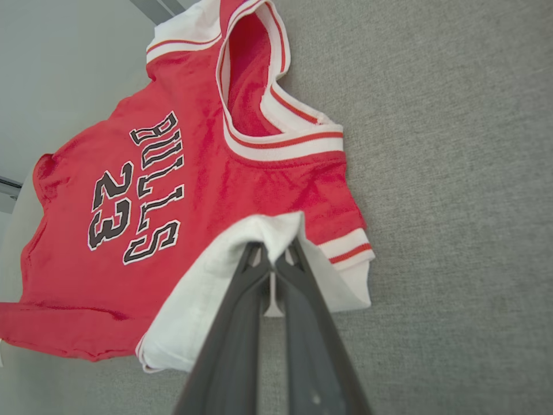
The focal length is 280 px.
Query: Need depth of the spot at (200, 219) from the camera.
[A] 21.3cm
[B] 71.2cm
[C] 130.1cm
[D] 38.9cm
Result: A
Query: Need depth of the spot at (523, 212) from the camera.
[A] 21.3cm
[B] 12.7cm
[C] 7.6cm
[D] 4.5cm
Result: B
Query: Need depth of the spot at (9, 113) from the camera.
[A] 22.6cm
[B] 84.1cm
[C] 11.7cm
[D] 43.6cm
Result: B
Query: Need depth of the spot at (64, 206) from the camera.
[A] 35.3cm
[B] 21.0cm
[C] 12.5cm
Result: A
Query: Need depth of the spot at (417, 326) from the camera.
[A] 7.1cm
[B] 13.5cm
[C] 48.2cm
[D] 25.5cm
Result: B
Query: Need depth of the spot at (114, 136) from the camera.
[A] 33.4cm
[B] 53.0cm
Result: A
